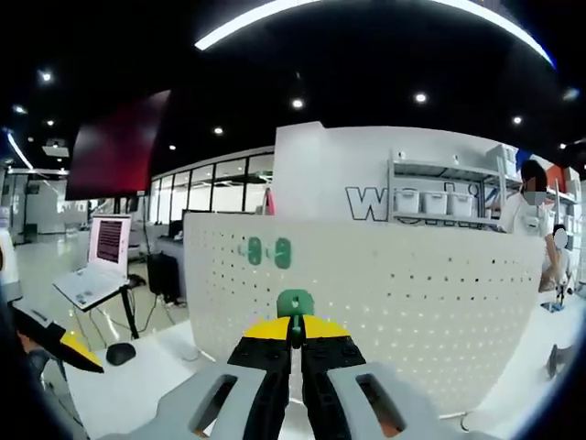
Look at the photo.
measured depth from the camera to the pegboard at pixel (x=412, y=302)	0.20 m
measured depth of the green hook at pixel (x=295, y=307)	0.12 m
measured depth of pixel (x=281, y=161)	2.78 m
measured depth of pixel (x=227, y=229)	0.33 m
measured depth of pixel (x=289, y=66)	1.84 m
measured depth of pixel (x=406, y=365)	0.20 m
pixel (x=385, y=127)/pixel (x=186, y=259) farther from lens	pixel (x=385, y=127)
